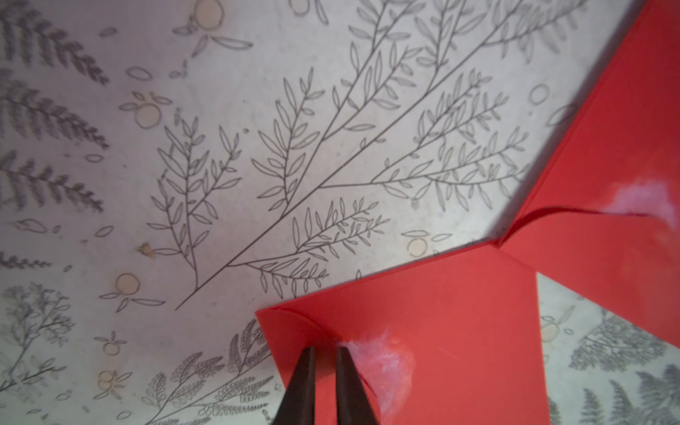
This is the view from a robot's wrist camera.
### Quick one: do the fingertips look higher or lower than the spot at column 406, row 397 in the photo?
Higher

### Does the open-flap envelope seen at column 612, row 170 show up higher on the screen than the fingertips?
Yes

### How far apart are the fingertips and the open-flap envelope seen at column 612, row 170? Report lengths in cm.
About 12.1 cm

